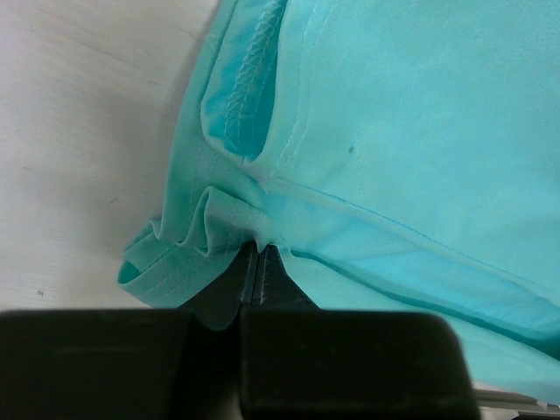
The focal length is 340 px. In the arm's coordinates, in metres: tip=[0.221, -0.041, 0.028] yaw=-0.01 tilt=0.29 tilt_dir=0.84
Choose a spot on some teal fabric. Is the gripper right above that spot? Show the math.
Teal fabric: at (376, 139)
Going straight down, the gripper lands at: (258, 240)
Offset right in the picture ≈ 0.056 m
Offset up in the picture ≈ 0.039 m
Picture right, in the arm's axes = (cos(yaw), sin(yaw)) = (cos(-0.01), sin(-0.01)) = (1.000, -0.010)
Picture up, in the arm's axes = (-sin(yaw), cos(yaw)) = (0.010, 1.000)
Move = offset right × picture right + offset up × picture up = 0.056 × (1.000, -0.010) + 0.039 × (0.010, 1.000) = (0.056, 0.038) m
Target = tip + move = (0.221, -0.041) + (0.056, 0.038) = (0.277, -0.003) m
Length of the move = √(0.056² + 0.038²) = 0.068 m
Lined up (within 0.02 m)? 0.068 ≥ 0.02, so no
